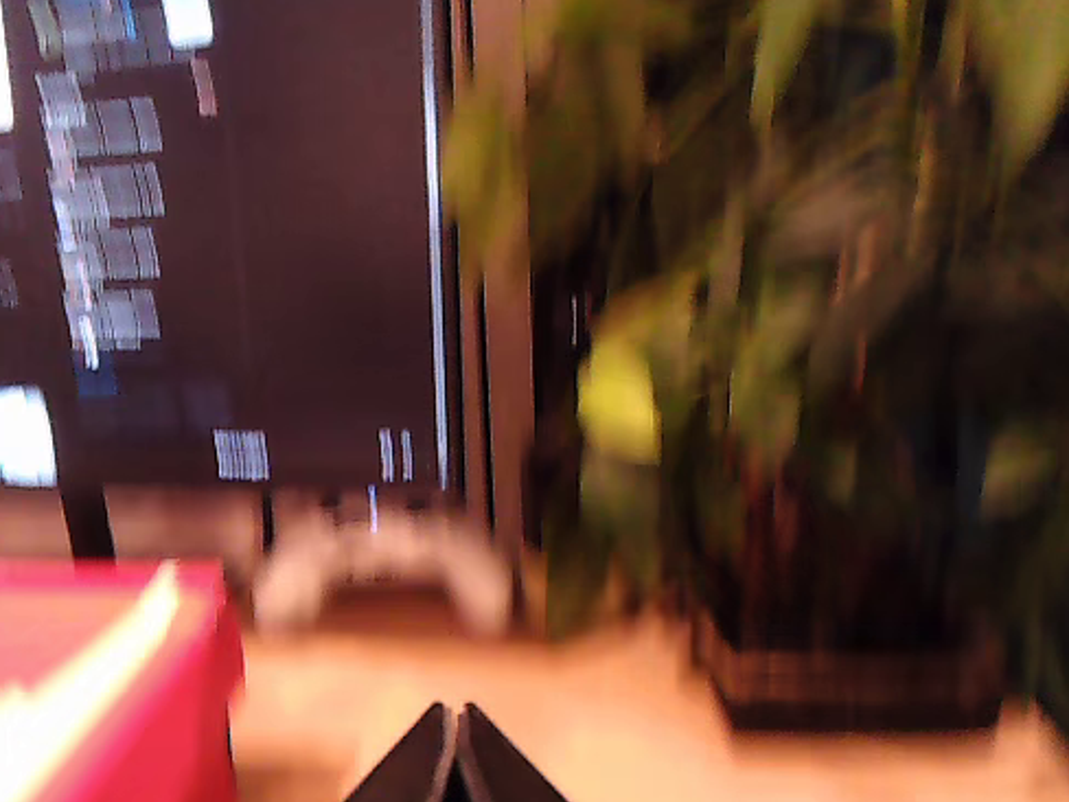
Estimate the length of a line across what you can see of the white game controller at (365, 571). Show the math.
Real size ≈ 15.0 cm
Edge pixels: (262, 569), (509, 574)
Size in the image = √((509 − 262)² + (574 − 569)²) = 247 px
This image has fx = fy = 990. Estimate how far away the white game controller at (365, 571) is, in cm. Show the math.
Distance = focal length × real size ÷ size in the image = 990 × 15.0 ÷ 247 = 60.1 cm
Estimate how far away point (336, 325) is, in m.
0.462
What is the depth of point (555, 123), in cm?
46.9
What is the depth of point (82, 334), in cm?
49.4
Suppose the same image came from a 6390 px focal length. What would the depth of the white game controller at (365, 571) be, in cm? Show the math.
Distance = focal length × real size ÷ size in the image = 6390 × 15.0 ÷ 247 = 388.1 cm
